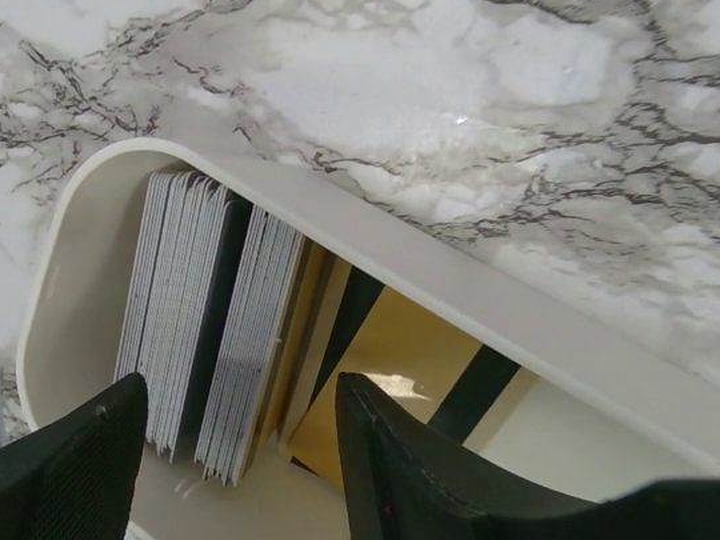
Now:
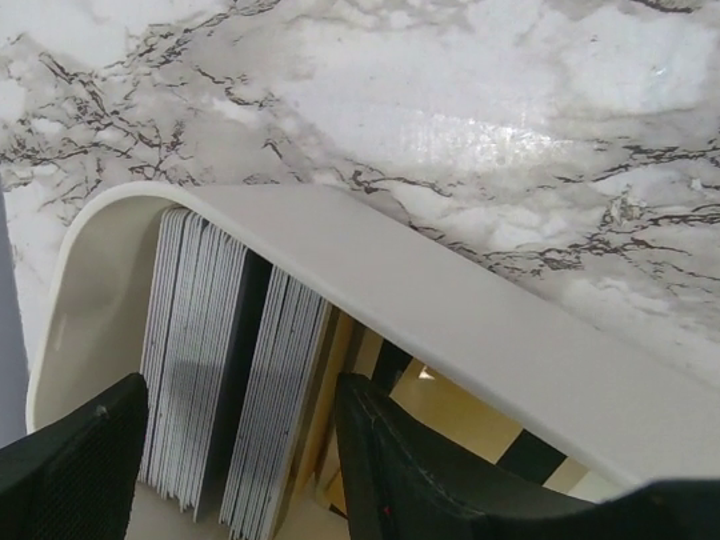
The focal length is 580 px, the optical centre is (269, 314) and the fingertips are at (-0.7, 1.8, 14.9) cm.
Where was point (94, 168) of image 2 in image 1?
[70, 150]
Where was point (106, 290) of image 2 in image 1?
[94, 247]
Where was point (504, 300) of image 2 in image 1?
[451, 262]
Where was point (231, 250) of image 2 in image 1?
[212, 208]
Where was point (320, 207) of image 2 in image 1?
[290, 179]
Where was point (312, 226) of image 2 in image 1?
[282, 189]
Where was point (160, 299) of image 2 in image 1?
[144, 255]
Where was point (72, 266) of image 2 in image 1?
[67, 220]
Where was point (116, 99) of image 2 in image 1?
[95, 86]
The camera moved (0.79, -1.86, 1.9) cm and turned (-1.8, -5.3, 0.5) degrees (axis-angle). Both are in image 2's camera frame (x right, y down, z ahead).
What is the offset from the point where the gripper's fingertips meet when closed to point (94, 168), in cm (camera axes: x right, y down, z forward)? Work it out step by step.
Same point in image 1: (70, 150)
Lens distortion: small
Corrected for the turn = (70, 150) rotated by (1.8, 5.3, -0.5) degrees = (125, 136)
Parallax in y = 136 - 168 = -32 px
Pixels from centre = 136 - 314 = -178 px
Depth = (focal length · move down - pixels from centre · move ahead) / parallax = (580 · (-1.86) - (-178) · 1.9) / (-32) = (-1078.8 - (-338.2)) / (-32) = -740.6 / (-32) = 23.1 cm
Right of the camera = (x - centre x) · depth / focal length = (94 - 269) · 23.1 / 580 = -7.0 cm
Down from the camera = (y - centre y) · depth / focal length = (168 - 314) · 23.1 / 580 = -5.8 cm
Offset = (right, down, depth) - fingertips = (-7.0, -5.8, 23.1) - (-0.7, 1.8, 14.9) = (-6.3, -7.6, 8.2) cm
Would the fingertips close on that exact spot? no
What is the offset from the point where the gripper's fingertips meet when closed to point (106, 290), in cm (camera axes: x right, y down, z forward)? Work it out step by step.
Same point in image 1: (94, 247)
Lens distortion: small
Corrected for the turn = (94, 247) rotated by (1.8, 5.3, -0.5) degrees = (150, 231)
Parallax in y = 231 - 290 = -59 px
Pixels from centre = 231 - 314 = -83 px
Depth = (focal length · move down - pixels from centre · move ahead) / parallax = (580 · (-1.86) - (-83) · 1.9) / (-59) = (-1078.8 - (-157.7)) / (-59) = -921.1 / (-59) = 15.6 cm
Right of the camera = (x - centre x) · depth / focal length = (106 - 269) · 15.6 / 580 = -4.4 cm
Down from the camera = (y - centre y) · depth / focal length = (290 - 314) · 15.6 / 580 = -0.6 cm
Offset = (right, down, depth) - fingertips = (-4.4, -0.6, 15.6) - (-0.7, 1.8, 14.9) = (-3.7, -2.4, 0.7) cm
Would the fingertips close on that exact spot? no
